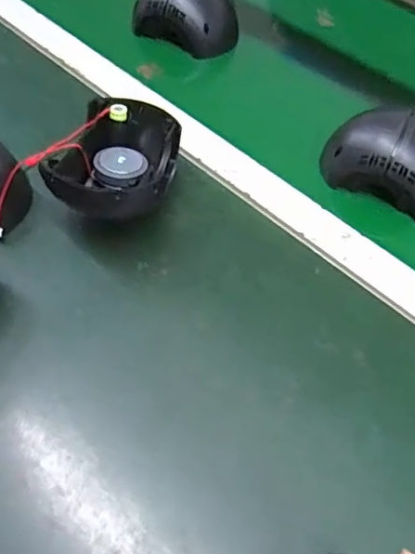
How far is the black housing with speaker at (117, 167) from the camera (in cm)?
47.6
